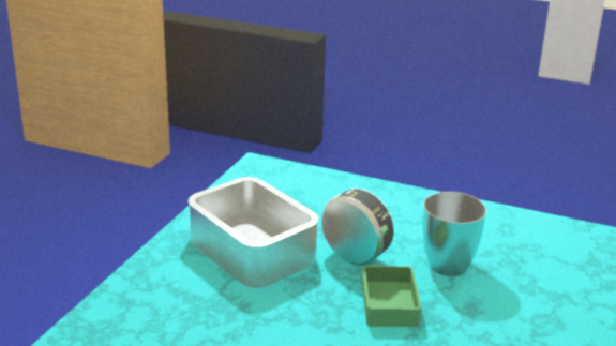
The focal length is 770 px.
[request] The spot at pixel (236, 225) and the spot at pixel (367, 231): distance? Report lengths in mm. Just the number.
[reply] 183
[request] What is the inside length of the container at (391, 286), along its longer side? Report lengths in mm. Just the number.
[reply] 73
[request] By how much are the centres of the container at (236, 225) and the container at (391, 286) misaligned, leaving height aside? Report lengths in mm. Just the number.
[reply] 186
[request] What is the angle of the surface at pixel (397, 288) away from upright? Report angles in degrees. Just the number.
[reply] 90
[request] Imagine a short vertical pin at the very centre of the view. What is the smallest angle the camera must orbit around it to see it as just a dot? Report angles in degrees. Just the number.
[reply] 63
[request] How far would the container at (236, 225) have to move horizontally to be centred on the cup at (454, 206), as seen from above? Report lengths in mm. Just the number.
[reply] 232
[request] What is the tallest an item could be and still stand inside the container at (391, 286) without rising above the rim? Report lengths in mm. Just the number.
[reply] 20
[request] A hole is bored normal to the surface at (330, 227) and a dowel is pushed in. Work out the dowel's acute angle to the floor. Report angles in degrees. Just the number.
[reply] 0
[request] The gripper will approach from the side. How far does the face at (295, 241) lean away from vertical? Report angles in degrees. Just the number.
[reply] 0
